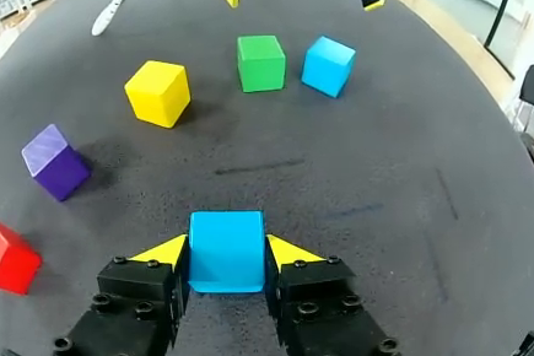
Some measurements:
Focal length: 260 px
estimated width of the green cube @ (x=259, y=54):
3.3 centimetres
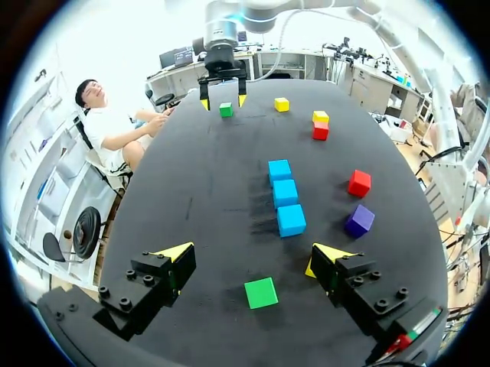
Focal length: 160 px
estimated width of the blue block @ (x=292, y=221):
3.2 centimetres
